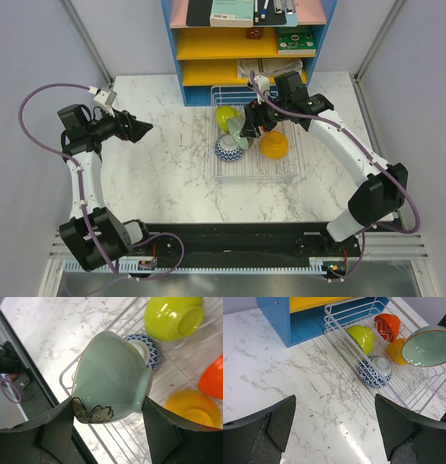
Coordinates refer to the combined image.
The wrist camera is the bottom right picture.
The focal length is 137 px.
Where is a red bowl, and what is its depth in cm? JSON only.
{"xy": [388, 326], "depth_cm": 47.6}
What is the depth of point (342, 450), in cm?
36.0
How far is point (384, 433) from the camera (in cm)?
12.0
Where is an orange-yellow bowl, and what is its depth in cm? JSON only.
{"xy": [395, 351], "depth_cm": 50.5}
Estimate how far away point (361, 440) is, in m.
0.385
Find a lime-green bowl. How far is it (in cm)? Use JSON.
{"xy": [361, 336], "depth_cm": 39.6}
